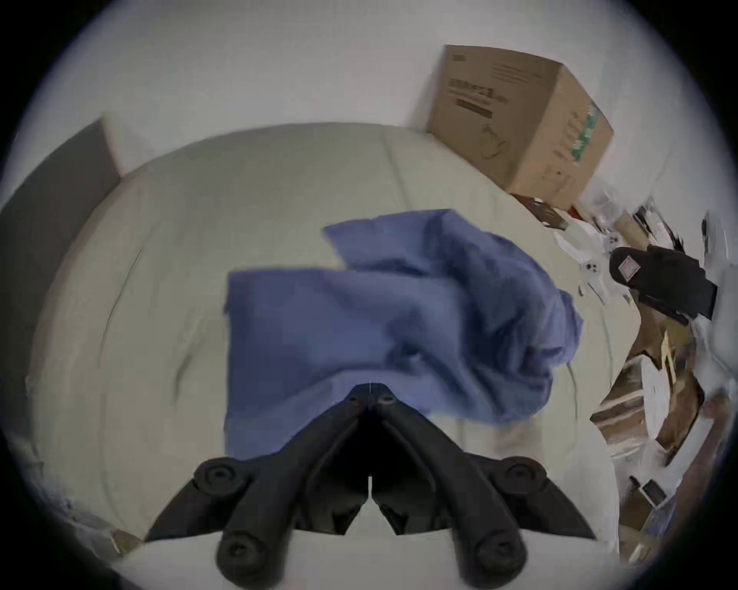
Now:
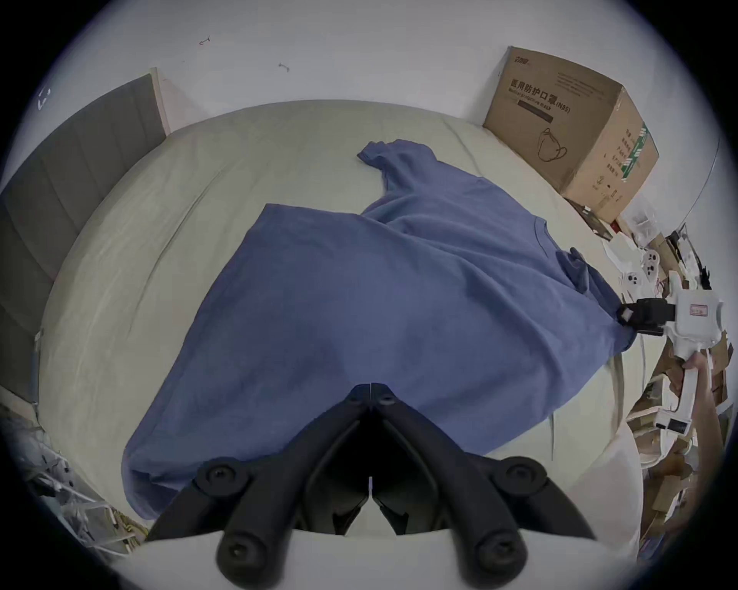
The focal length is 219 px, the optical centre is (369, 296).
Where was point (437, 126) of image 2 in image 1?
[372, 140]
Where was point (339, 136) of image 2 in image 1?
[263, 170]
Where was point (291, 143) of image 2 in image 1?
[218, 184]
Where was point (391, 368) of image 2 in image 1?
[270, 408]
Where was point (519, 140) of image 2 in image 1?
[462, 140]
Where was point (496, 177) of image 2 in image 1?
[423, 186]
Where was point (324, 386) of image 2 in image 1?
[222, 421]
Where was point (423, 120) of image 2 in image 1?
[358, 136]
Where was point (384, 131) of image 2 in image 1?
[309, 156]
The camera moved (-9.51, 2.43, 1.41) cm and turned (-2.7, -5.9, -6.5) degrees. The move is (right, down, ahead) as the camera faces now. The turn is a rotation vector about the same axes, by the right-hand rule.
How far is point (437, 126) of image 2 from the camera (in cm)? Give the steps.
Match in image 1: (372, 140)
Lens distortion: too large to triangulate
Depth by eye ~ 55.2 cm
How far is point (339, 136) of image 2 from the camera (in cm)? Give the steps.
Match in image 1: (263, 170)
Lens distortion: too large to triangulate
Depth by eye ~ 38.9 cm
